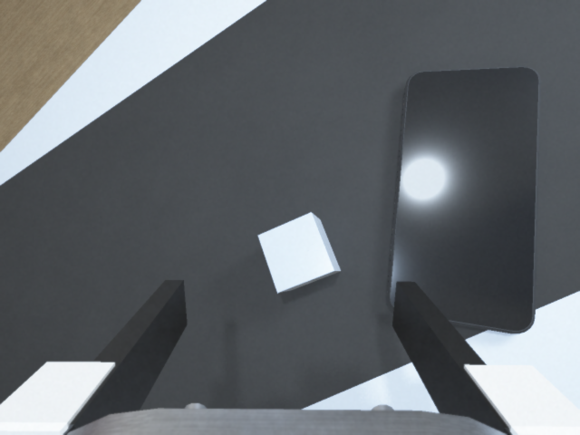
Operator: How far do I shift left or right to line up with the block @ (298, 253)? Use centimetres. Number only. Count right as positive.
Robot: 0.5
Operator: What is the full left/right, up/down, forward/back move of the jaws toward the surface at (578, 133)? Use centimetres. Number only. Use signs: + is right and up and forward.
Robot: [16.5, 7.2, 6.3]
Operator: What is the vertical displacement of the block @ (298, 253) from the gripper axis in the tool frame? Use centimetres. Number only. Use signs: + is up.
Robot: 0.4
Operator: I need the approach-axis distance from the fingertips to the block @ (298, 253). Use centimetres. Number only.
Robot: 5.0
